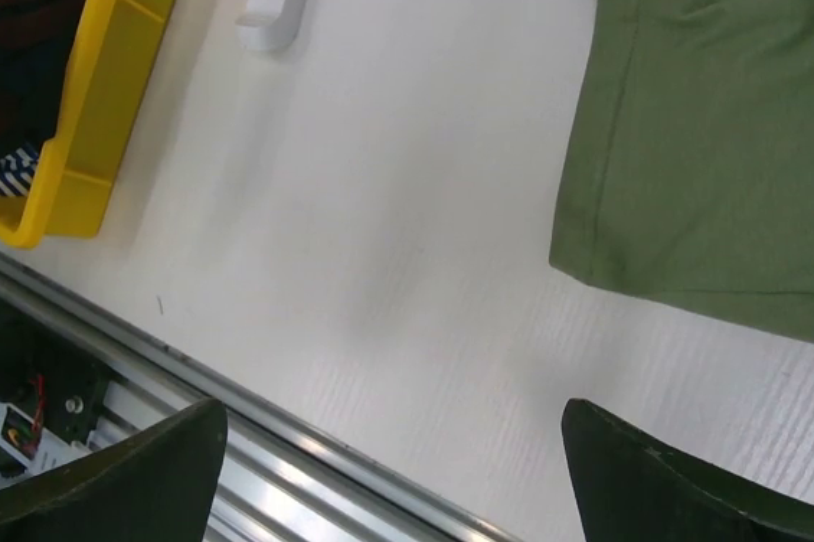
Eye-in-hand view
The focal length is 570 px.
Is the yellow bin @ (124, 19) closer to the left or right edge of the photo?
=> left
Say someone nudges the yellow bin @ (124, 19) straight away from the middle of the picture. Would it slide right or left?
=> left
